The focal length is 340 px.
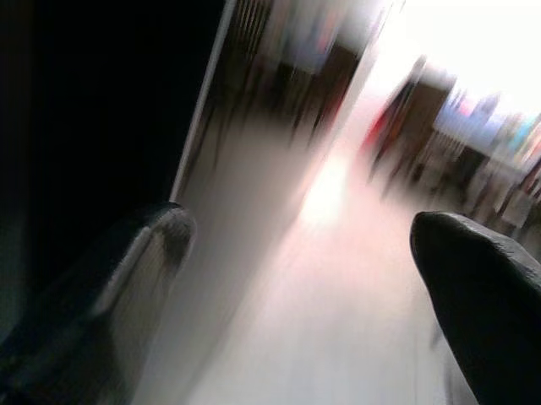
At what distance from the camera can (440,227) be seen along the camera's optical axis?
0.291 feet

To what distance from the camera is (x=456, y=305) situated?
7.9cm

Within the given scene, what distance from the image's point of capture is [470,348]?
2.89 inches

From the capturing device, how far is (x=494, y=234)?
0.259ft

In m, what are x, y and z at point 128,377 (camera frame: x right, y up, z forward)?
(-0.027, -0.034, 0.066)

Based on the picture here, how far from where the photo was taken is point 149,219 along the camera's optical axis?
7.5cm

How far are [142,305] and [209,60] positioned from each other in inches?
2.81

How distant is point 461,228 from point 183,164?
87 mm

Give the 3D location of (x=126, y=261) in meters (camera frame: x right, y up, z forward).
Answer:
(-0.026, -0.011, 0.062)

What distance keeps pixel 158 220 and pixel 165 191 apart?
44 mm

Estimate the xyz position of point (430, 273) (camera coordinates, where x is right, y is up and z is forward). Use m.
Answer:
(0.043, -0.020, 0.091)

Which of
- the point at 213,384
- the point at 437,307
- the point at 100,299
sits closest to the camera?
the point at 100,299

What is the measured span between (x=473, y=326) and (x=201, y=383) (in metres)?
0.77

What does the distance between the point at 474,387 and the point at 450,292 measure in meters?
0.02

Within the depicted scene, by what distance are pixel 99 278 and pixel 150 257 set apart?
1.4 centimetres

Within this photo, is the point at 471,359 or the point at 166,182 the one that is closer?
the point at 471,359

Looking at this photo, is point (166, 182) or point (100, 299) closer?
point (100, 299)

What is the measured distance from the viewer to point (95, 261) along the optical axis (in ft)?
0.20

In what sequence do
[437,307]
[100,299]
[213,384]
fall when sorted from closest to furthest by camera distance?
1. [100,299]
2. [437,307]
3. [213,384]

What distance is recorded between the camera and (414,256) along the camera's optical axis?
101 millimetres

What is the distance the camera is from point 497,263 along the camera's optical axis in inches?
2.64

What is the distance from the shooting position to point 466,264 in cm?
7.7
